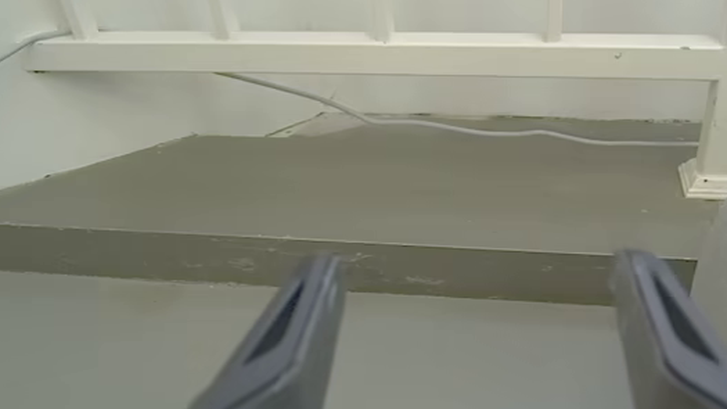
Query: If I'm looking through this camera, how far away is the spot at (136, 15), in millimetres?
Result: 948 millimetres
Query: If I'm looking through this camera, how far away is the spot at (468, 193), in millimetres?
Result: 830 millimetres
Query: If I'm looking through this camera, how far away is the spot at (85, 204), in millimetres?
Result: 915 millimetres
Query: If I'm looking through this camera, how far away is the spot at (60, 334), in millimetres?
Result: 818 millimetres
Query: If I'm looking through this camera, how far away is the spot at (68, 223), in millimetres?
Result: 877 millimetres
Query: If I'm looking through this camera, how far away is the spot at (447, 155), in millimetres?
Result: 916 millimetres
